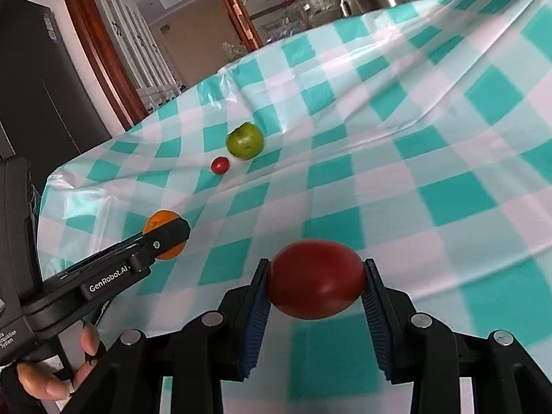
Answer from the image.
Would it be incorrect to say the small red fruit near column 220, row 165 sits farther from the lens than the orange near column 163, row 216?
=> no
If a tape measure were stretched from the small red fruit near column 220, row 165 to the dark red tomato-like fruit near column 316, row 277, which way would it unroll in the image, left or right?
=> right
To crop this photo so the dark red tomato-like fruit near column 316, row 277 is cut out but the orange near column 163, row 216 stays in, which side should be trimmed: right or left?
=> right
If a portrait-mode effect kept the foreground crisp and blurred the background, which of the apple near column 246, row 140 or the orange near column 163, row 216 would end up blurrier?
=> the apple
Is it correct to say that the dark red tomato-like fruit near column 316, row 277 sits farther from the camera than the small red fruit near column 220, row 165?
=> no
